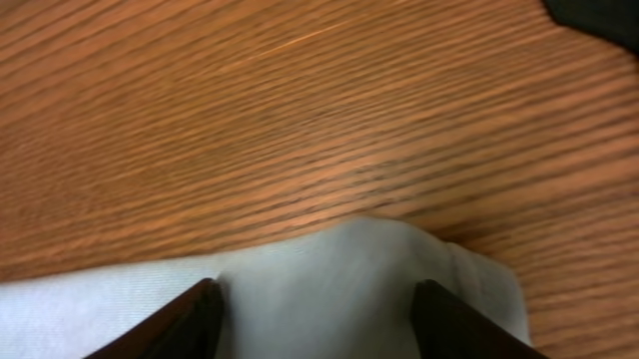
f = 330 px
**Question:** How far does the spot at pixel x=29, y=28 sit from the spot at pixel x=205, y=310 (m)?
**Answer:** About 0.182 m apart.

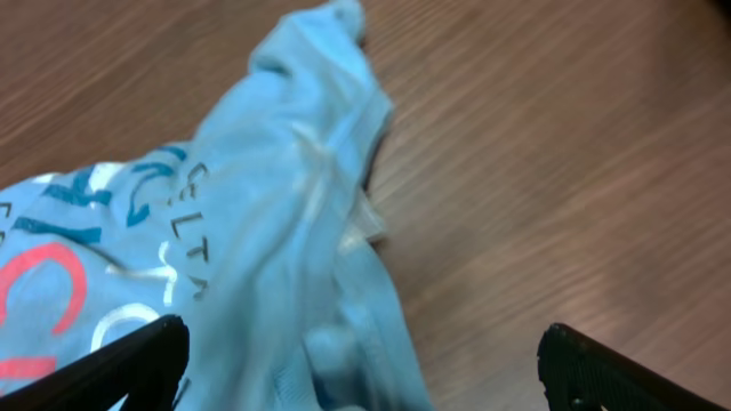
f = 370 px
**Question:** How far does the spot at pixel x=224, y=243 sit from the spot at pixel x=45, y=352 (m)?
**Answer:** About 0.085 m apart.

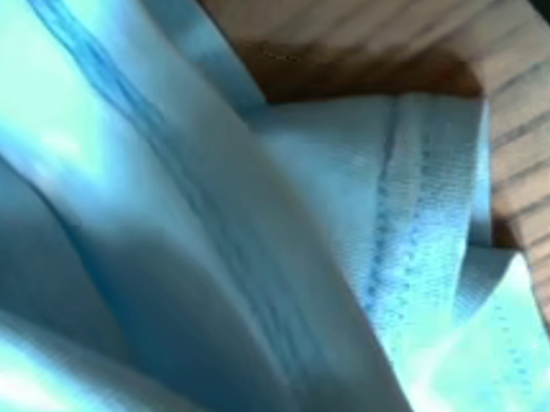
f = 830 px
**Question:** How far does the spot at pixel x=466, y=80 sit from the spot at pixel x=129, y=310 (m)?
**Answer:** About 0.069 m apart.

